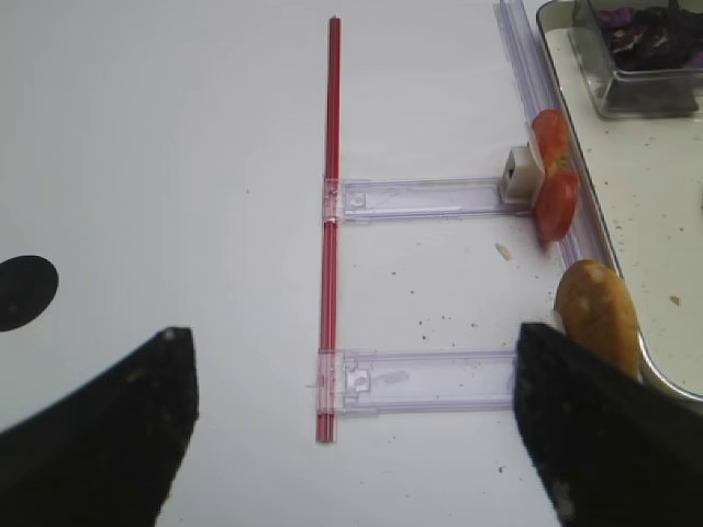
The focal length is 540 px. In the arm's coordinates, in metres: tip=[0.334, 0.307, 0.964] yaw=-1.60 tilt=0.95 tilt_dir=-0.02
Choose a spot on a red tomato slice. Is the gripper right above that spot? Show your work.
Red tomato slice: pixel (555, 208)
Where the gripper would land: (360, 498)
Offset right in the image ~ 0.127 m
Offset up in the image ~ 0.161 m
Image right, in the arm's axes = (cos(yaw), sin(yaw)) = (cos(-1.60), sin(-1.60)) = (-0.029, -1.000)
Image up, in the arm's axes = (-sin(yaw), cos(yaw)) = (1.000, -0.029)
Move = offset right * image right + offset up * image up = 0.127 * (-0.029, -1.000) + 0.161 * (1.000, -0.029) = (0.157, -0.132) m
New position = tip + move = (0.334, 0.307) + (0.157, -0.132) = (0.491, 0.175) m
Length of the move = sqrt(0.157**2 + (-0.132)**2) = 0.205 m
Lined up (within 0.02 m)? 0.205 >= 0.02, so no
